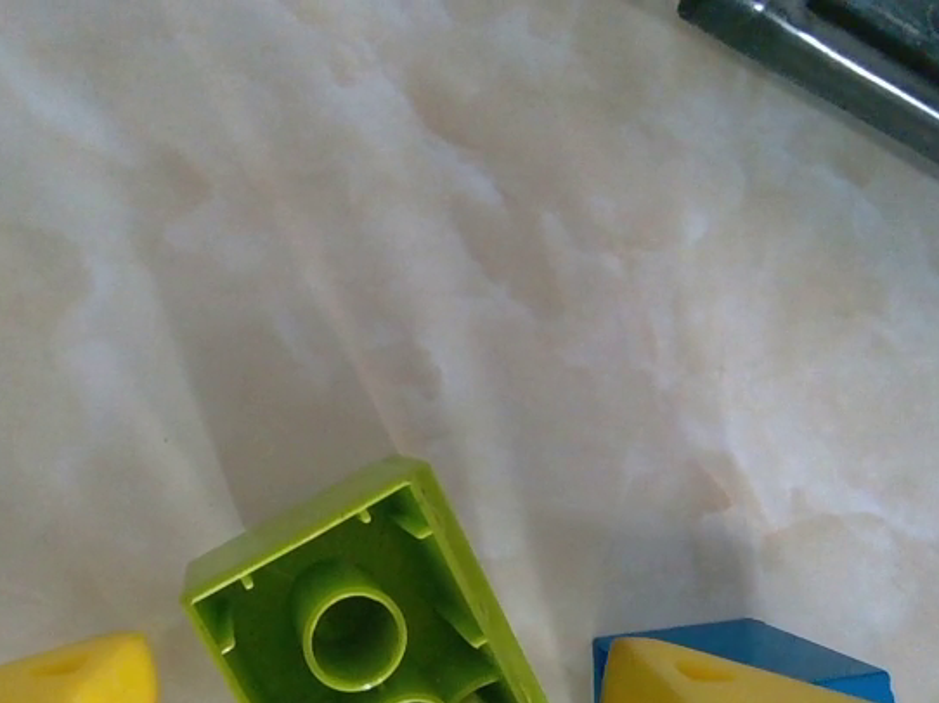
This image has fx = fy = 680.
If the camera faces along -z, as in OpenGL, which would have the larger z coordinate, the blue brick @ column 751, row 646 or the lime brick @ column 387, row 677? Answer: the lime brick
With equal real widths, which would appear wider in the image: the lime brick @ column 387, row 677 or the blue brick @ column 751, row 646? Answer: the lime brick
To pan the camera from the blue brick @ column 751, row 646 toward the lime brick @ column 387, row 677, which way should it turn, right or left? Answer: left
Someone behind the camera has a finger on the blue brick @ column 751, row 646. Should I tell them to slide it left or right to reach the lime brick @ column 387, row 677? Answer: left
